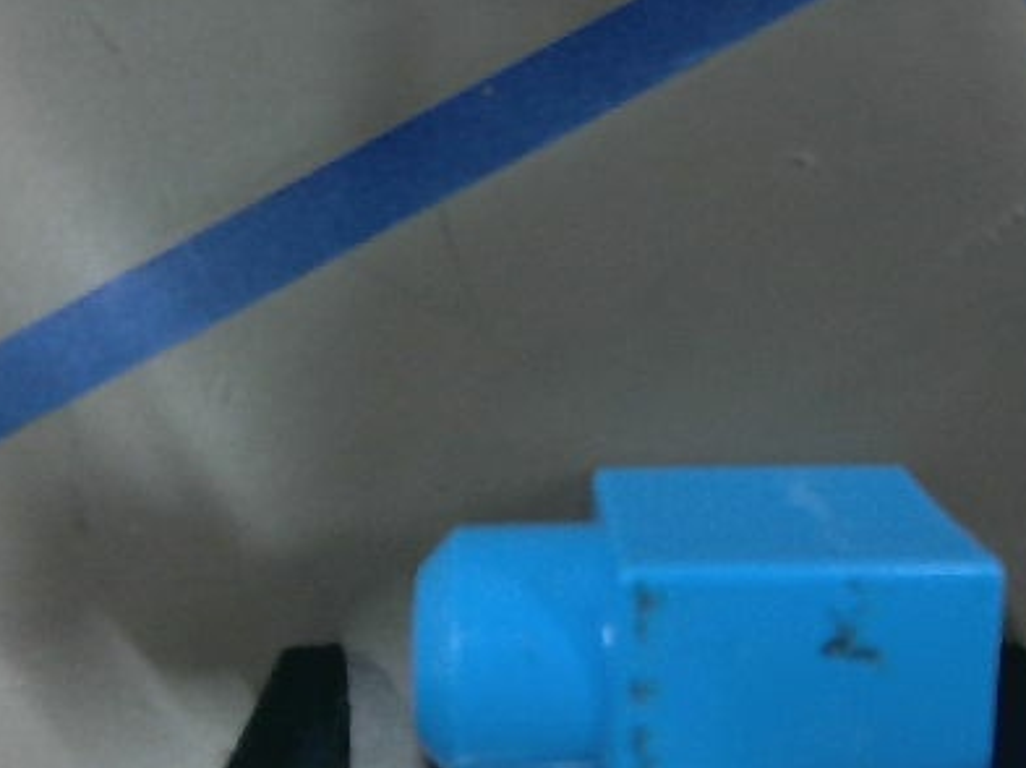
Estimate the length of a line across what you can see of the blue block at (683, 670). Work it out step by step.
True size ~ 5.7 cm
Opposite edges: (419, 670), (995, 670)
Size in pixels = 995 - 419 = 576 px
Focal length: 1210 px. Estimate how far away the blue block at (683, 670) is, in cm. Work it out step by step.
Distance from the camera = focal length * true size / size in pixels = 1210 * 5.7 / 576 = 12.0 cm
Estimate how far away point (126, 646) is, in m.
0.146
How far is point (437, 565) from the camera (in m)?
0.129
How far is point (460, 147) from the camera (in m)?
0.140
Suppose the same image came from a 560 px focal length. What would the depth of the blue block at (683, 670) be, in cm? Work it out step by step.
Distance from the camera = focal length * true size / size in pixels = 560 * 5.7 / 576 = 5.5 cm
